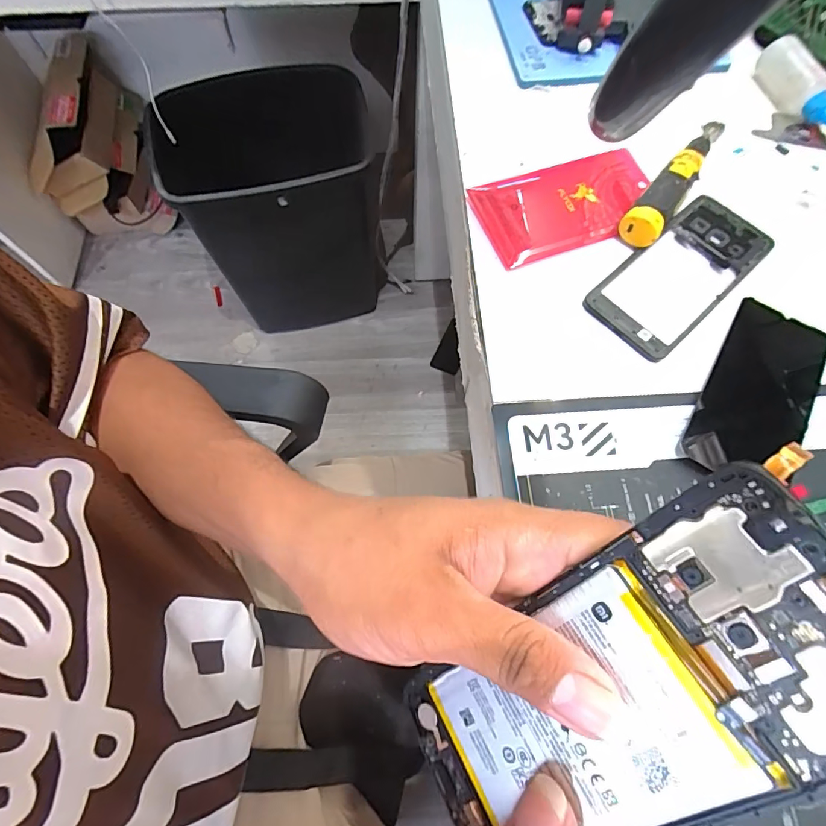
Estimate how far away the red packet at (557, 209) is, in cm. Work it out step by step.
Edge pixels: (481, 227), (648, 183)
Physical size across the view ~ 15.1 cm
Size in the image = sqrt((648 - 481)**2 + (227 - 183)**2) = 173 px
Focal length ~ 460 px
Depth = focal length * physical size / size in the image = 460 * 15.1 / 173 = 40.2 cm
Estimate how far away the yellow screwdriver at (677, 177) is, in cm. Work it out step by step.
Edge pixels: (724, 126), (624, 244)
Physical size across the view ~ 13.3 cm
Size in the image = sqrt((724 - 624)**2 + (244 - 126)**2) = 155 px
Depth = focal length * physical size / size in the image = 460 * 13.3 / 155 = 39.5 cm
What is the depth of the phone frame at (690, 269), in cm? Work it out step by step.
Edge pixels: (737, 214), (616, 334)
Physical size across the view ~ 13.8 cm
Size in the image = sqrt((737 - 616)**2 + (334 - 214)**2) = 170 px
Depth = focal length * physical size / size in the image = 460 * 13.8 / 170 = 37.3 cm
